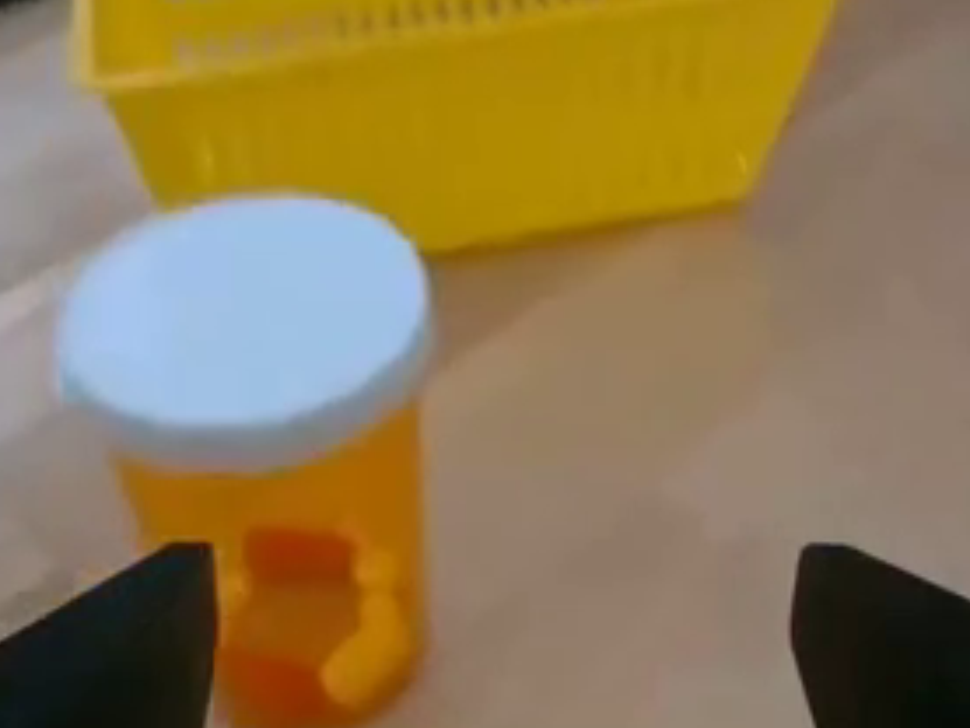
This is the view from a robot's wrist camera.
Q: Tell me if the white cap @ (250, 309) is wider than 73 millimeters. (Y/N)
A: N
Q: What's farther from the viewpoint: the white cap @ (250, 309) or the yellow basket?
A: the yellow basket
